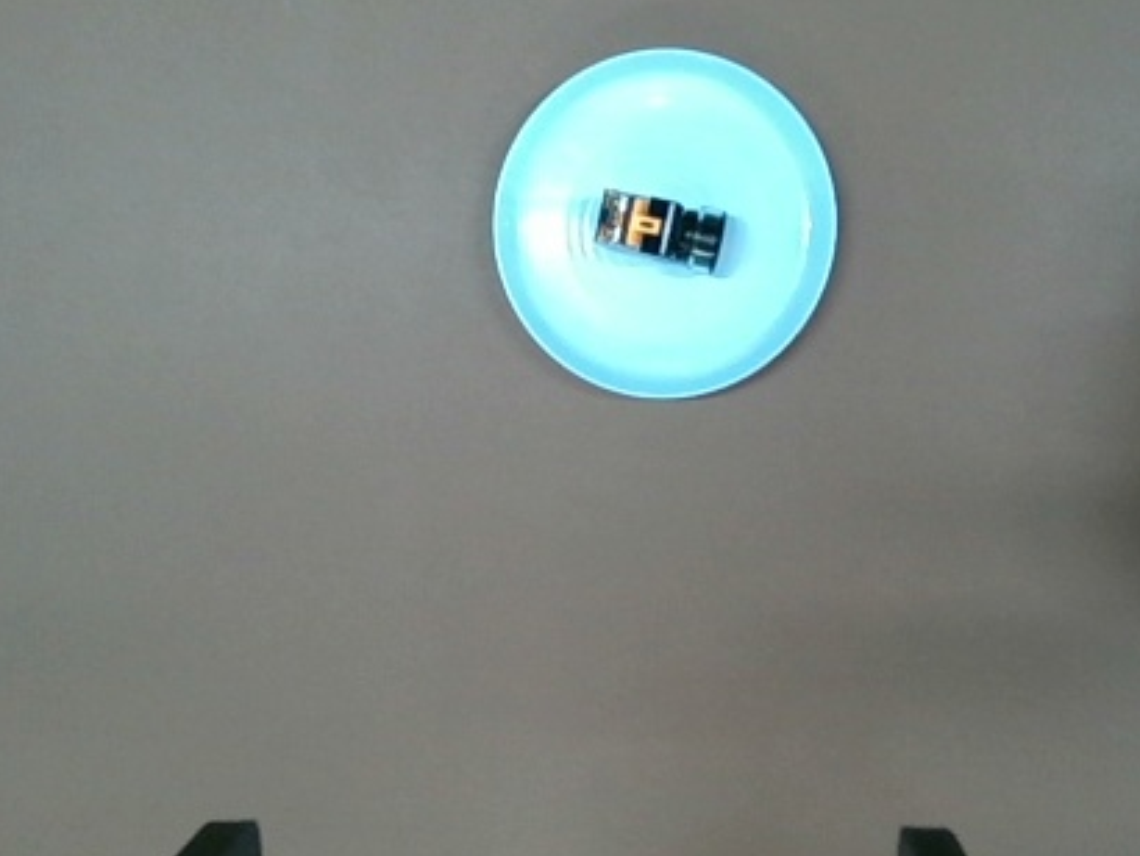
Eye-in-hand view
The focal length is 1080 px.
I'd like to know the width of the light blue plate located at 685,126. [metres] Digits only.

0.186

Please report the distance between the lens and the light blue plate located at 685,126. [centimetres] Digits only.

58.5

